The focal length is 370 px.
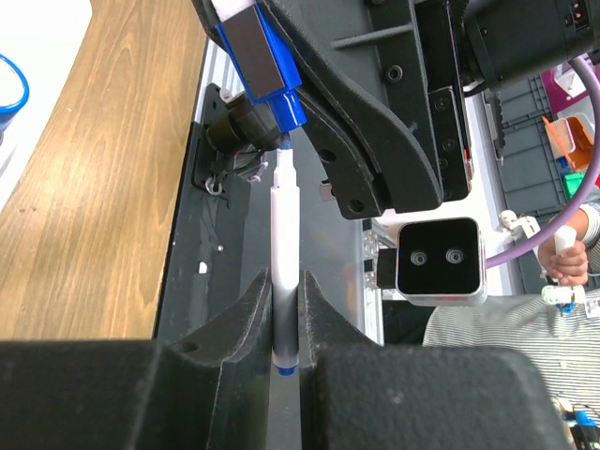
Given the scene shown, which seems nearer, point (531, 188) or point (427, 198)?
point (427, 198)

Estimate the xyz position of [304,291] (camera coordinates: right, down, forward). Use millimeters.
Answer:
(1, 19, 115)

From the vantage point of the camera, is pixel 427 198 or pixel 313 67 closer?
pixel 313 67

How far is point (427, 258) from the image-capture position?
194 mm

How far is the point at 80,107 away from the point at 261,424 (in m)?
0.47

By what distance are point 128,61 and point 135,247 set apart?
0.27 metres

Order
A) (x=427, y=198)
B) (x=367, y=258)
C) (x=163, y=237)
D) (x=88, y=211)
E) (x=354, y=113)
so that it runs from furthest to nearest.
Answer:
(x=367, y=258)
(x=163, y=237)
(x=88, y=211)
(x=427, y=198)
(x=354, y=113)

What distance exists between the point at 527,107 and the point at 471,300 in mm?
2516

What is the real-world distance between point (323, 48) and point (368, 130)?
0.139 ft

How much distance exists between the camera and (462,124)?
16.9 centimetres

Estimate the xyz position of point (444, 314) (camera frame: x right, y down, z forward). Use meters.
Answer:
(0.411, 0.246, 1.057)

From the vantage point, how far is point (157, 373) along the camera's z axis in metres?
0.04

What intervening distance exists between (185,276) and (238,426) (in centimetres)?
45.8

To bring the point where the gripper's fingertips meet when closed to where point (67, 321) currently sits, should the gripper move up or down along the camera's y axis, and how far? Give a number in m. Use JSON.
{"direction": "down", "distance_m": 0.076}

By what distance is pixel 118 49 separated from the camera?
1.638 feet

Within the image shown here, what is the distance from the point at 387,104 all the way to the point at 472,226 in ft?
0.25

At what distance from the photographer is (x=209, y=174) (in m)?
0.57

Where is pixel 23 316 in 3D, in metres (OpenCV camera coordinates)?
(-0.268, 0.084, 0.349)

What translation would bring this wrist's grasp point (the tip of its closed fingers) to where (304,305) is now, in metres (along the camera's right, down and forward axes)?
(0.007, 0.002, -0.047)

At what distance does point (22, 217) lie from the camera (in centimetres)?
36.7

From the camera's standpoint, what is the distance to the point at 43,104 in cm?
19.4

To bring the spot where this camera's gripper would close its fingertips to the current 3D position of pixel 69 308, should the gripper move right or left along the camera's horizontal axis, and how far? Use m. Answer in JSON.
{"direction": "left", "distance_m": 0.238}

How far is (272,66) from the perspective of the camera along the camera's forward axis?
98 millimetres

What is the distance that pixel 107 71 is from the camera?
47.9cm

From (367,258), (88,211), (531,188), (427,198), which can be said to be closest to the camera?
(427,198)

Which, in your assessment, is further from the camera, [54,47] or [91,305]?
[91,305]

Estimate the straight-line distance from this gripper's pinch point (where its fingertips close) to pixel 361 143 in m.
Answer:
0.06
